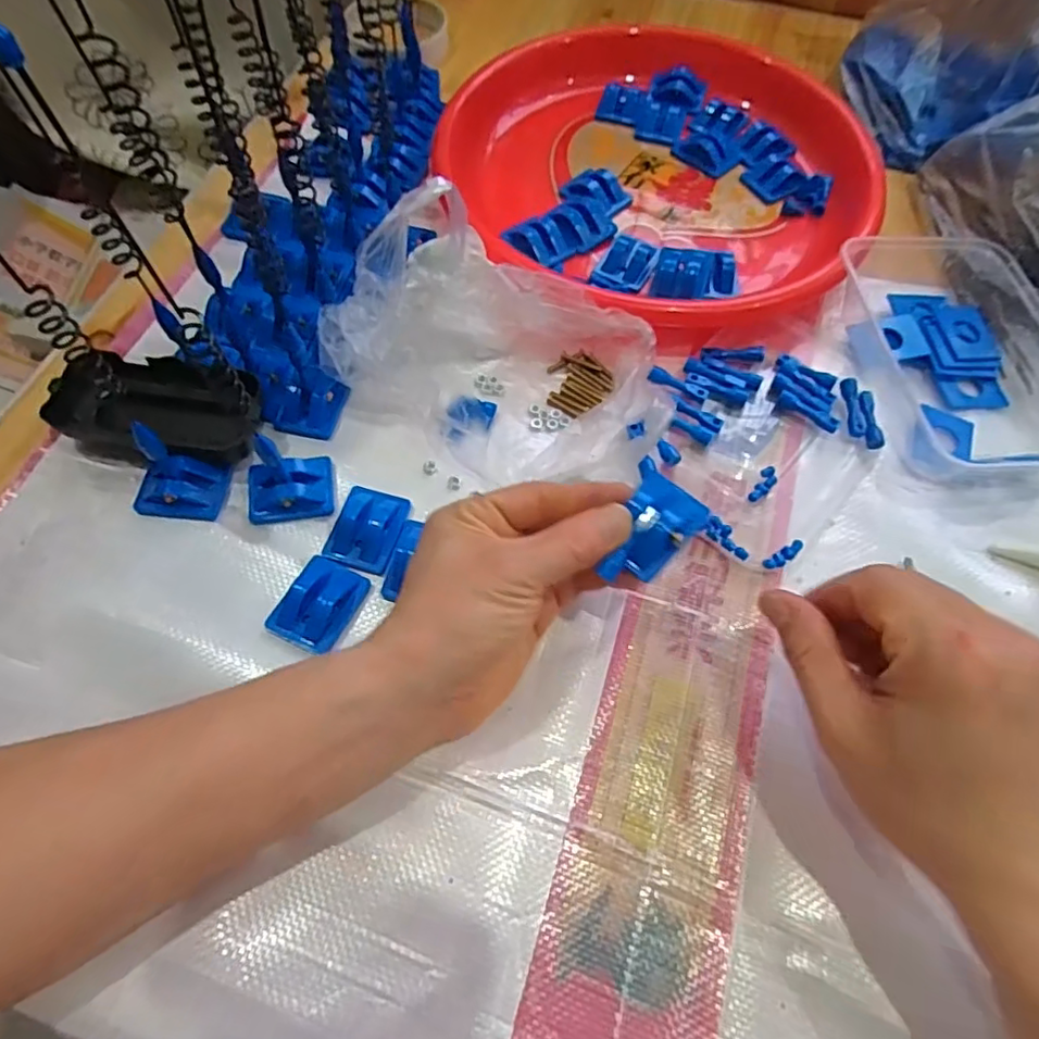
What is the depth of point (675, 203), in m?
0.445
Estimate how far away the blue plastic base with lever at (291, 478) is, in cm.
33.4
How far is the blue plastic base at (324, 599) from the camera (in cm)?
31.8
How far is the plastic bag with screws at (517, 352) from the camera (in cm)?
35.5
